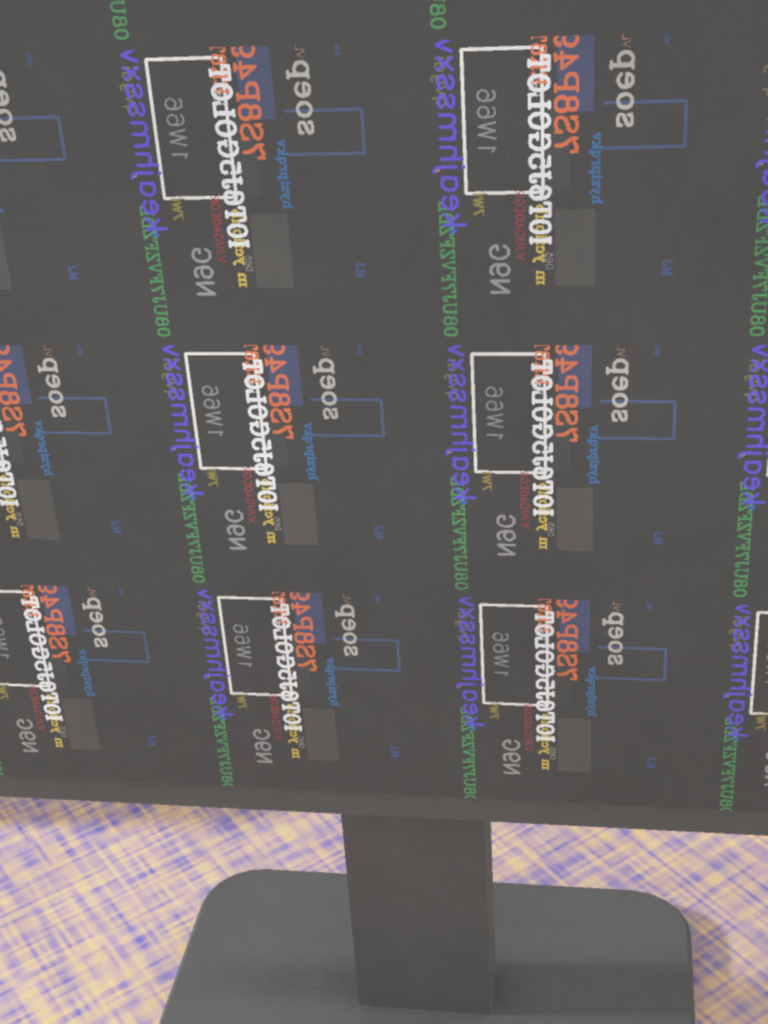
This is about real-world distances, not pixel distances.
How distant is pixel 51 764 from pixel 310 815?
0.672 ft

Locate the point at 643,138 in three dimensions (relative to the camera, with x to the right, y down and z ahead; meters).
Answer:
(0.073, -0.105, 0.412)

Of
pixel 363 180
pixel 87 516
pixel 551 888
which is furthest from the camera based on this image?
pixel 551 888

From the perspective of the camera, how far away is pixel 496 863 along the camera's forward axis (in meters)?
0.696

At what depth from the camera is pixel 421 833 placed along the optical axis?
561 millimetres

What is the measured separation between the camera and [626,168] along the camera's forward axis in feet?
1.369

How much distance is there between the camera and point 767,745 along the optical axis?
1.659 feet

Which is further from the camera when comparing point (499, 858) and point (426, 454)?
point (499, 858)

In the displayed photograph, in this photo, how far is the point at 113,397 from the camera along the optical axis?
478 mm

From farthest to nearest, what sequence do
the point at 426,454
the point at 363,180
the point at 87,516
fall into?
the point at 87,516, the point at 426,454, the point at 363,180

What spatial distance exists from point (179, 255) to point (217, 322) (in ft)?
0.078

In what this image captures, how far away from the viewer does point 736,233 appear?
0.422 m

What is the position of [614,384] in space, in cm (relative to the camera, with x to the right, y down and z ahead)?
(7.1, -3.9, 45.0)

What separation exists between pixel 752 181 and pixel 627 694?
0.595ft

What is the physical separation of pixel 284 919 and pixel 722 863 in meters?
0.206

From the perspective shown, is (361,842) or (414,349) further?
(361,842)

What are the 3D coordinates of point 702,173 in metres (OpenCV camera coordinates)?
(0.090, -0.096, 0.415)

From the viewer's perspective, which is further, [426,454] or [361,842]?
[361,842]

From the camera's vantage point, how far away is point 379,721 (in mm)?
526

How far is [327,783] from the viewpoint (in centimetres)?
54.3

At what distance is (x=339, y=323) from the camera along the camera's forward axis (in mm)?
453

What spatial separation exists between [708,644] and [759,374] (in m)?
0.098

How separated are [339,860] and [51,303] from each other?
1.131ft
